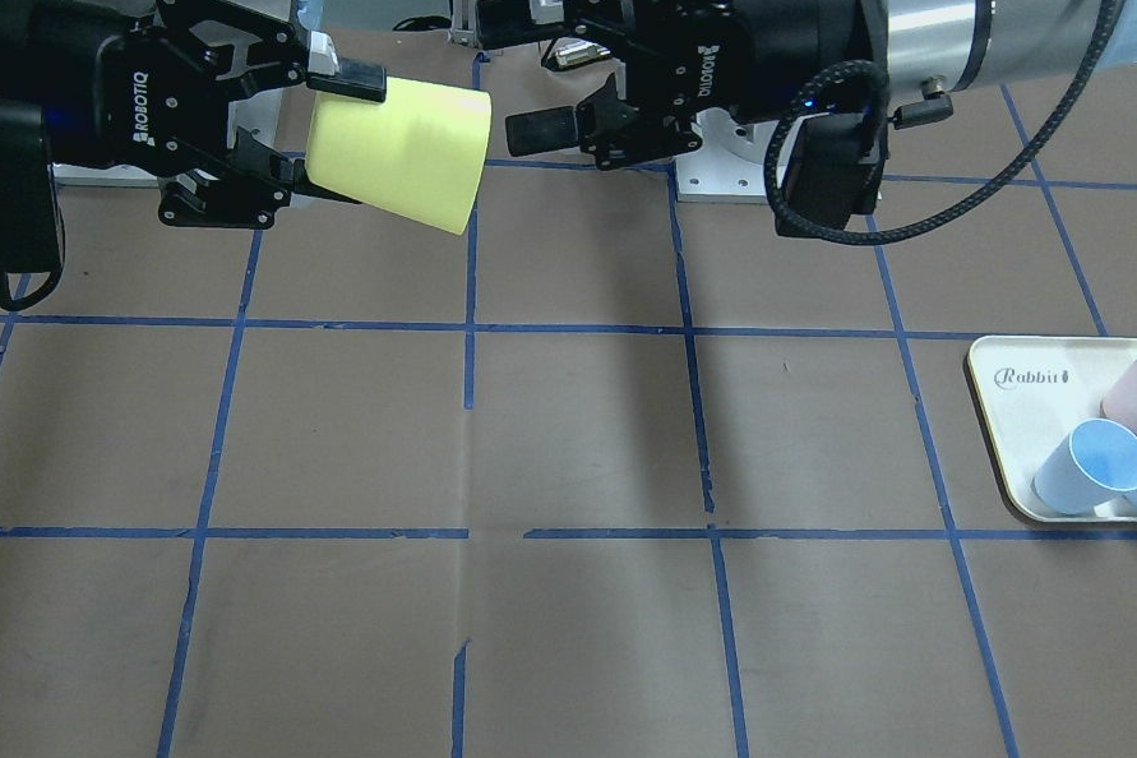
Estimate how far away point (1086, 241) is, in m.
1.083
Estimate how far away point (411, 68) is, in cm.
116.9
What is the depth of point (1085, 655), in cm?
82.6
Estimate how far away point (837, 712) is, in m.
0.786
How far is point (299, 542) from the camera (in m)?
0.838
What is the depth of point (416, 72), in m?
1.168
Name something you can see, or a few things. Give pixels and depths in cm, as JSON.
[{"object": "cream rabbit tray", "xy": [1031, 392], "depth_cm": 95.4}]
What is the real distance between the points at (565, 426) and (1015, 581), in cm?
46.0
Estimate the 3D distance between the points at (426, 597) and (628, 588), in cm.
18.8
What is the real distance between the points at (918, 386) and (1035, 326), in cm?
17.2
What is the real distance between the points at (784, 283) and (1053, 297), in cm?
31.6
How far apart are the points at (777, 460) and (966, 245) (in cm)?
39.3
